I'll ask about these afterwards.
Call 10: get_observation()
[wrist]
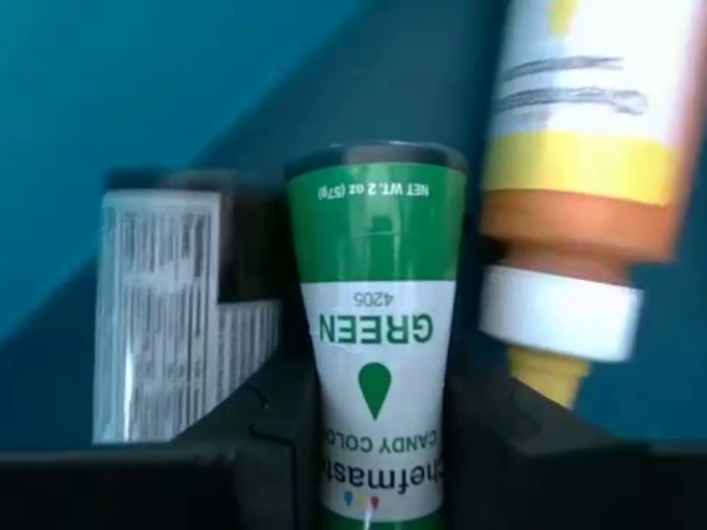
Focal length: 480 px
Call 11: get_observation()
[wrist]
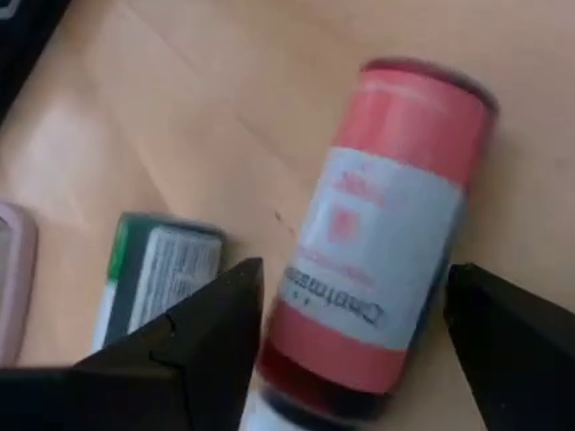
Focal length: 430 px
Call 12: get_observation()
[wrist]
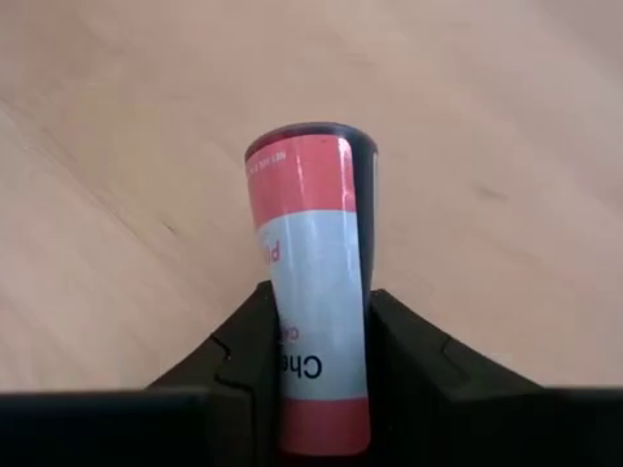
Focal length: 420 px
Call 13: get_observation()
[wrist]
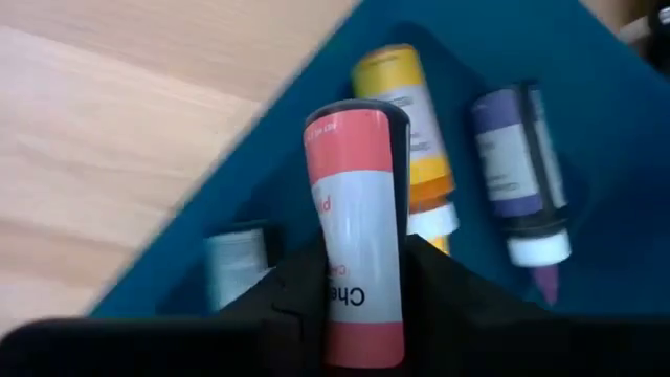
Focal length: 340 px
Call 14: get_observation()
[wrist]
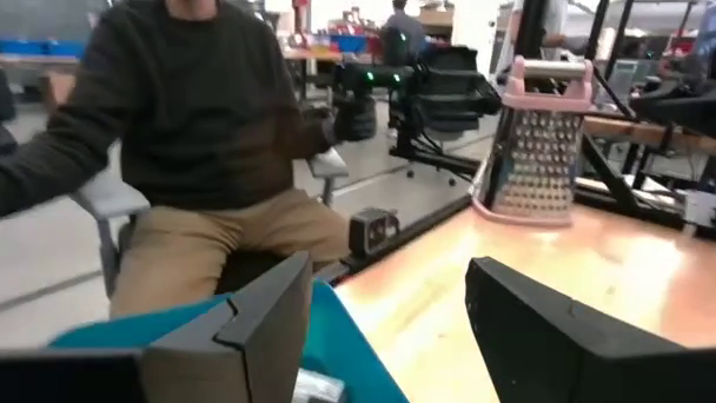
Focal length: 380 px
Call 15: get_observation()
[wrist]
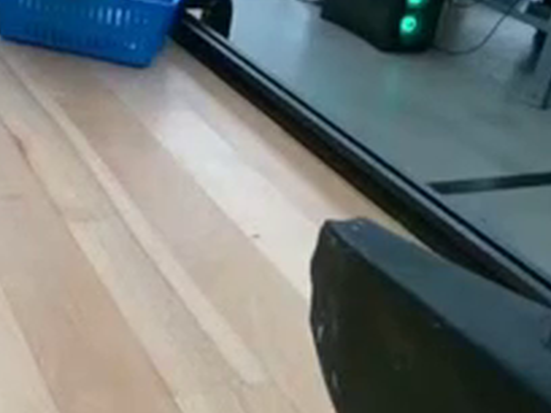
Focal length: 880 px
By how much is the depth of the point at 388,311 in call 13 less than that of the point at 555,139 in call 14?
49.4 cm
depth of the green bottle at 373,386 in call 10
7.4 cm
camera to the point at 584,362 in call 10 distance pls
9.8 cm
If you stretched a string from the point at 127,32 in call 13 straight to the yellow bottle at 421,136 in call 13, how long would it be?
16.6 cm
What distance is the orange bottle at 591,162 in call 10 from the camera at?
9.1 cm
